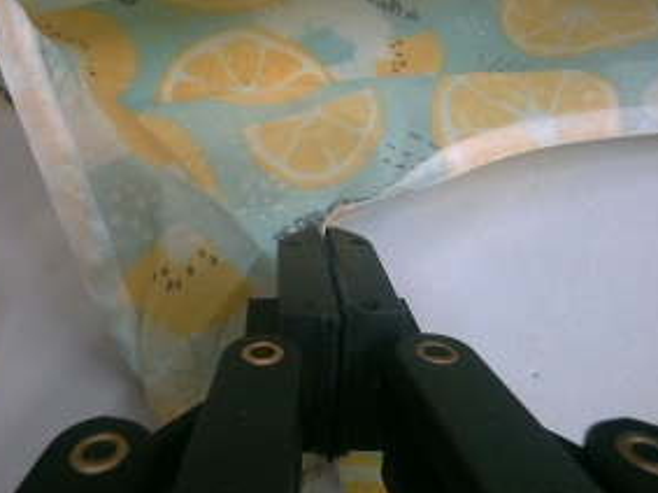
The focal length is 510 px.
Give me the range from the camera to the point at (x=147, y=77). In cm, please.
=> 11.9 cm
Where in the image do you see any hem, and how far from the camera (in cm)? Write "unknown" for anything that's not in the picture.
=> (x=329, y=219), 10.5 cm
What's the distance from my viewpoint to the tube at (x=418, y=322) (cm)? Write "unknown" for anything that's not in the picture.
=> unknown
